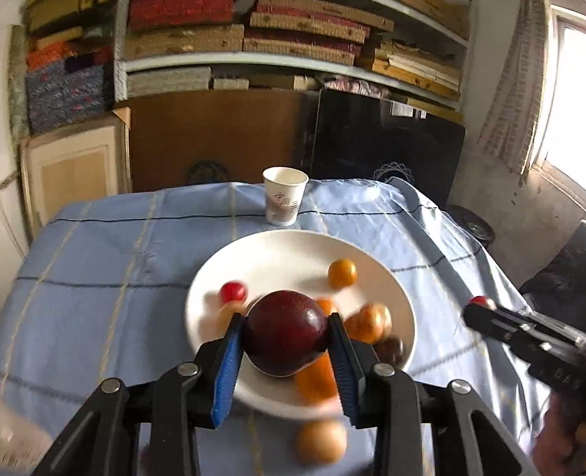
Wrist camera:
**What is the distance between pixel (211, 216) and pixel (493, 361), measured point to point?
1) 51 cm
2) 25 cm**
1

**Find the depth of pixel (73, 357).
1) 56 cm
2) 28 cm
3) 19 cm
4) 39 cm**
3

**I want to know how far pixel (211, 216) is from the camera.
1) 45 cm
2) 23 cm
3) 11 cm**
1

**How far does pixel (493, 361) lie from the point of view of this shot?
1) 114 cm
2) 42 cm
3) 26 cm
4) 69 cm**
3

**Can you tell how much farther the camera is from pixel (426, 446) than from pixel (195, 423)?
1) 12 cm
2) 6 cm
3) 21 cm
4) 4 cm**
1

